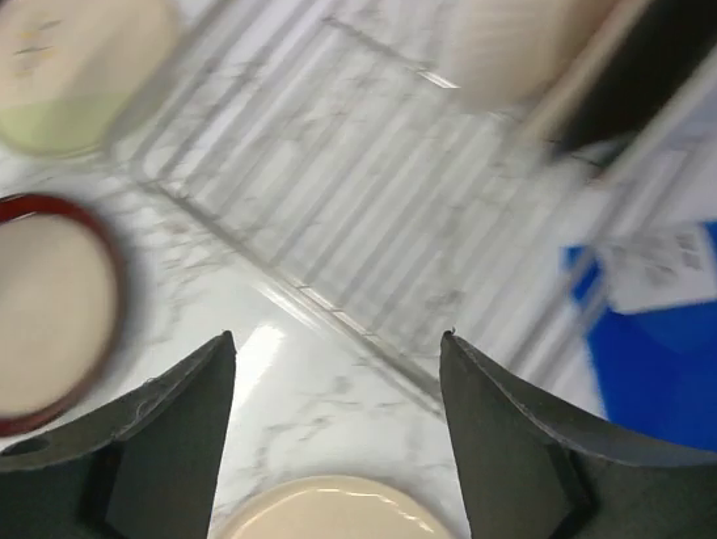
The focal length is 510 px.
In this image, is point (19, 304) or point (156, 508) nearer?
point (156, 508)

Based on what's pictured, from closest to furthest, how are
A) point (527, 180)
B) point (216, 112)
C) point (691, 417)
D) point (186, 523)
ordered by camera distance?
point (186, 523), point (691, 417), point (527, 180), point (216, 112)

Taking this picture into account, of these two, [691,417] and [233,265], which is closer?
[691,417]

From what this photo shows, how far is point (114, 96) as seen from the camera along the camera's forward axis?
18.25 inches

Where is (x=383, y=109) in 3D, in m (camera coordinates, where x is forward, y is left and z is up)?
(0.431, -0.021, 0.134)

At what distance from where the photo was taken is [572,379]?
360mm

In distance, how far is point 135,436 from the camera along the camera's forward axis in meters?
0.079

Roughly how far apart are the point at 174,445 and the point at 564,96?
28.0 centimetres

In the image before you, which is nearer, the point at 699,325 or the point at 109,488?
the point at 109,488

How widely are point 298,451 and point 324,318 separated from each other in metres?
0.100

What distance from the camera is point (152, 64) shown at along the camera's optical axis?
0.471 meters

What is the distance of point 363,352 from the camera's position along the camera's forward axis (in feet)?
1.253

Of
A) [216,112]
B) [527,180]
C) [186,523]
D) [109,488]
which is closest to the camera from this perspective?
[109,488]

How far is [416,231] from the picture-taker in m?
0.401

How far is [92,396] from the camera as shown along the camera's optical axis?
39.8cm

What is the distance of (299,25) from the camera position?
0.464 meters

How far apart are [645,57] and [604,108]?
0.034 metres

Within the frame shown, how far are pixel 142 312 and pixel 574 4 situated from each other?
1.192 feet

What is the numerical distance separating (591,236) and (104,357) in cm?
38.6

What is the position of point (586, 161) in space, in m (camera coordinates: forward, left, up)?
(0.398, -0.175, 0.082)

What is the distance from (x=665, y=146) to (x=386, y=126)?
214mm

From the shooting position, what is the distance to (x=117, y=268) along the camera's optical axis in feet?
1.381

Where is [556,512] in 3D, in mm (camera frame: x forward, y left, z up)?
(72, -28, -34)
